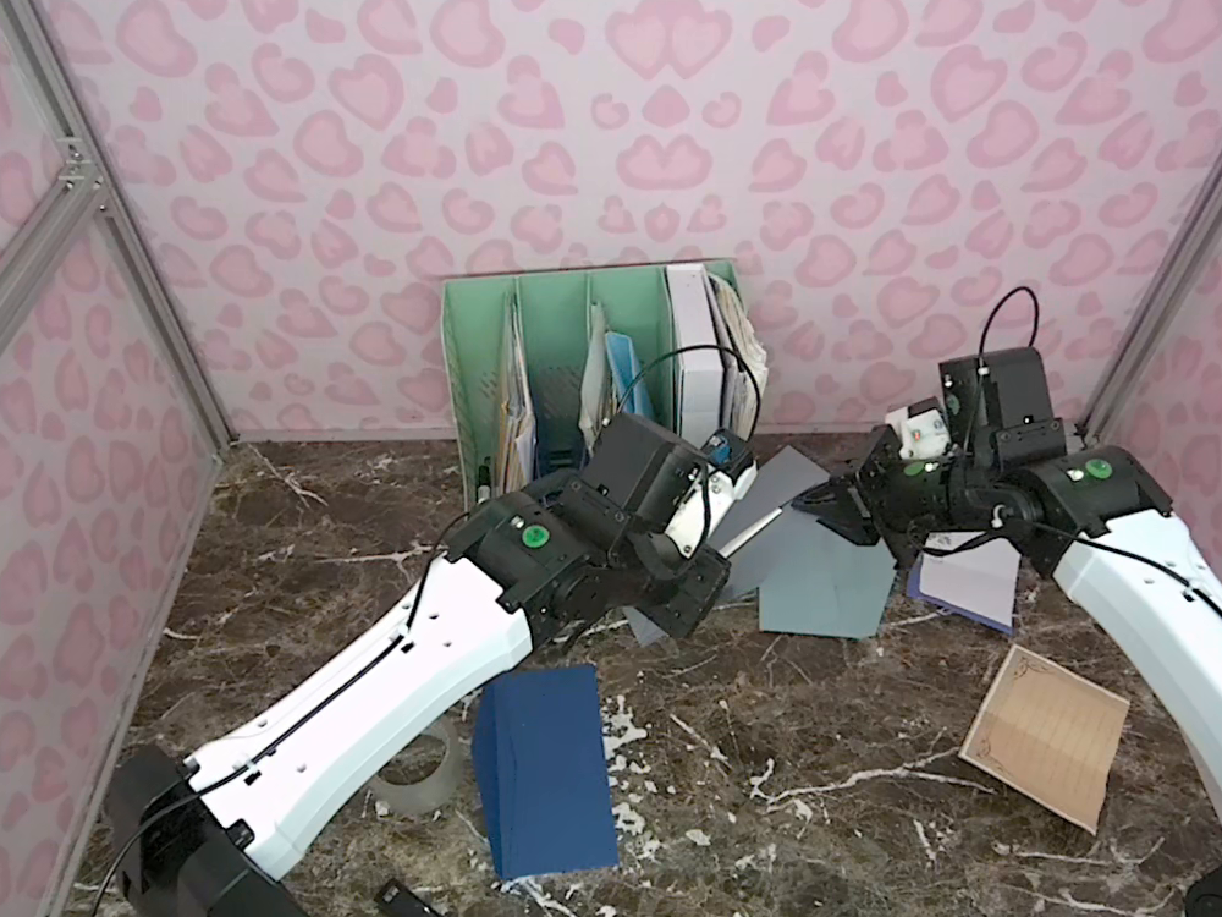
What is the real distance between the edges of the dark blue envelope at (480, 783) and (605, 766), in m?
0.127
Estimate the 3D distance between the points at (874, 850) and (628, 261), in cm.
69.1
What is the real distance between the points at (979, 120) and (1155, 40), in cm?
16.6
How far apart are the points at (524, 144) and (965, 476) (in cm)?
59.6
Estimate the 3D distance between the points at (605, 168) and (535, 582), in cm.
64.2
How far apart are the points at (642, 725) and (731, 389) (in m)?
0.364
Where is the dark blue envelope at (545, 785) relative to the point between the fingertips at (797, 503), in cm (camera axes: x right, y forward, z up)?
-22.7, 13.0, -28.3
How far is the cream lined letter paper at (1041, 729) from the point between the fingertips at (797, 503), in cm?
40.8
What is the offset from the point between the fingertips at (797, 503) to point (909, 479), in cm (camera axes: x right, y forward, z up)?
6.1, -11.0, 1.7
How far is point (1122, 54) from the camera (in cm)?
90.3
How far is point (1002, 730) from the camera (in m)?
0.955
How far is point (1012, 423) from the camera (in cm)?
60.5
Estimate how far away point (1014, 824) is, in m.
0.893
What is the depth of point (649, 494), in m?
0.569
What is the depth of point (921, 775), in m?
0.929
